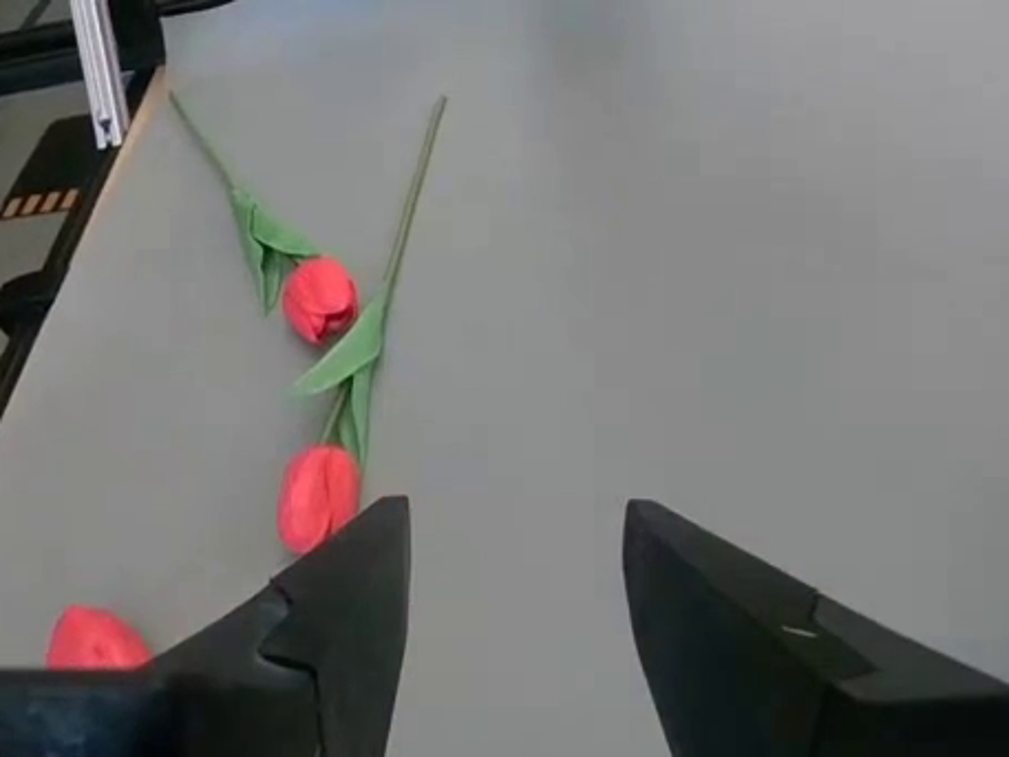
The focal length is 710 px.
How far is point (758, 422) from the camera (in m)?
0.299
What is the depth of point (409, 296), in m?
0.375
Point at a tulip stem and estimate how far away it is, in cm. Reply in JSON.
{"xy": [210, 151], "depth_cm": 48.2}
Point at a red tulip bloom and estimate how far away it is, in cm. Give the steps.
Position in the image: (96, 643)
Edges: (52, 637), (142, 640)
Span in the image = √((142 − 52)² + (640 − 637)²) = 90 px
Physical span ≈ 3.2 cm
Distance from the camera = focal length × physical span ÷ span in the image = 710 × 3.2 ÷ 90 = 25.2 cm
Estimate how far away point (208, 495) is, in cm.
32.4
